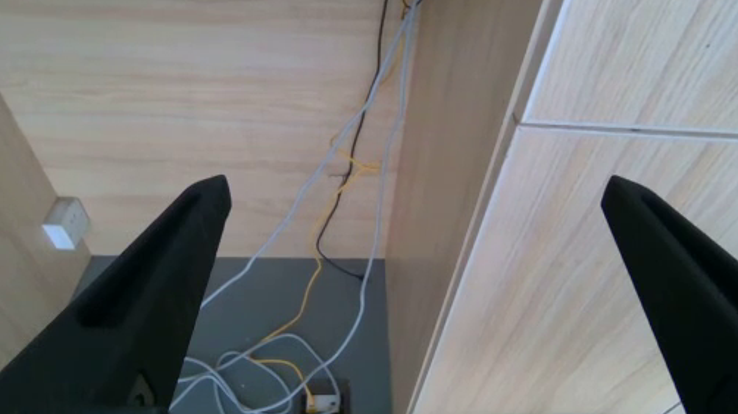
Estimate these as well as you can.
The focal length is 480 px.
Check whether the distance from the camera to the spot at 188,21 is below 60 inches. Yes
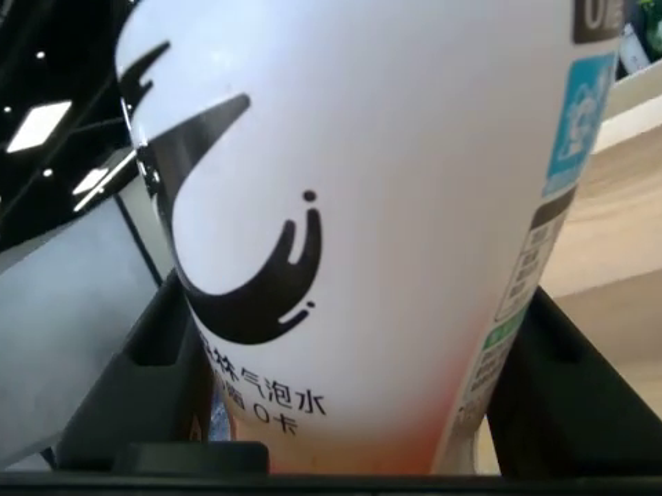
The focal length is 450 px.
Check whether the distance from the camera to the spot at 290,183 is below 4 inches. Yes
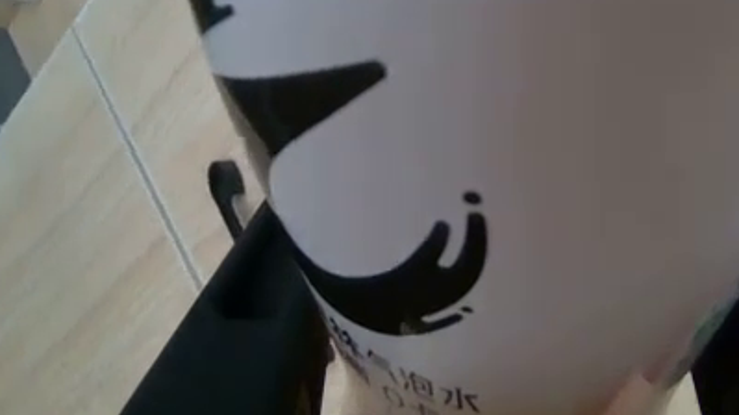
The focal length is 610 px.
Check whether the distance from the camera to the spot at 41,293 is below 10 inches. No
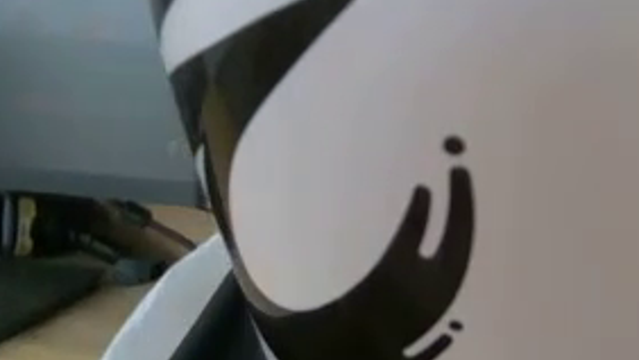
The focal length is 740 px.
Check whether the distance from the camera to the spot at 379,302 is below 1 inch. No
